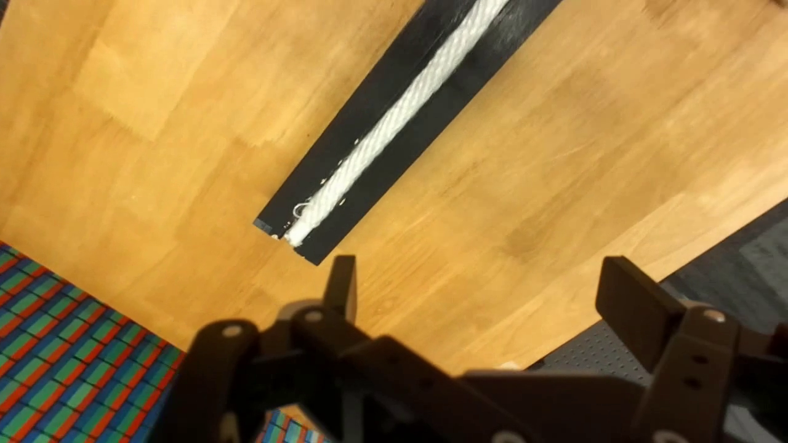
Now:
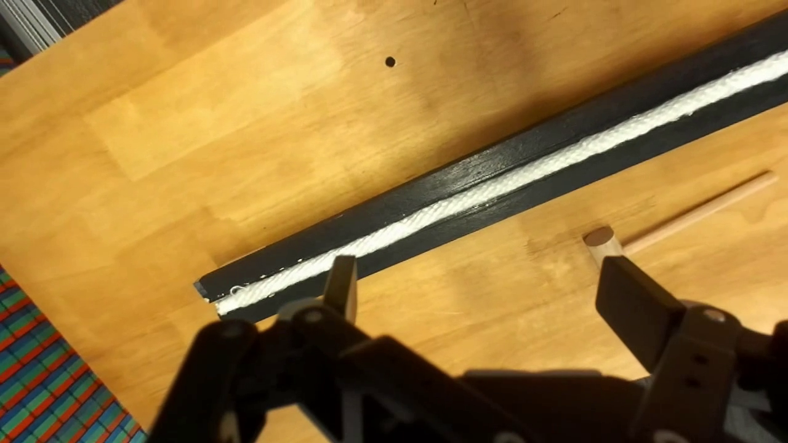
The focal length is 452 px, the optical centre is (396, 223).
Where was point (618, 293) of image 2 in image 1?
on the gripper
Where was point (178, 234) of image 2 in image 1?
[222, 183]
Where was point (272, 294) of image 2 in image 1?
[340, 199]
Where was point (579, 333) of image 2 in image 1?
[762, 108]
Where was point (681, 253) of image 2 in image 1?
out of view
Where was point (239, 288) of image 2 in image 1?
[302, 206]
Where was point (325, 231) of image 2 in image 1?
[370, 88]
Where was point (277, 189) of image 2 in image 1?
[302, 78]
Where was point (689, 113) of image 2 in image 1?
out of view
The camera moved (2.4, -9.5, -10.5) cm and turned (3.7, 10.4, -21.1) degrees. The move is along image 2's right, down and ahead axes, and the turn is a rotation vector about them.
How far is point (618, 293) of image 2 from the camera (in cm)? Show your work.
In image 1: it moves with the camera, so can't triangulate
Estimated depth ≈ 14.7 cm
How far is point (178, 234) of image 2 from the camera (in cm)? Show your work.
In image 1: (222, 183)
Lens distortion: small
Corrected for the turn = (222, 183) rotated by (-3.7, -10.4, 21.1) degrees = (147, 129)
Disparity in y = 129 − 234 = -105 px
Pixels from centre = 129 − 223 = -94 px
Depth = (focal length × move down − pixels from centre × move ahead) ÷ disparity = (452 × (-9.5) − (-94) × (-10.5)) ÷ (-105) = (-4294 − 987) ÷ (-105) = -5281 ÷ (-105) = 50.3 cm
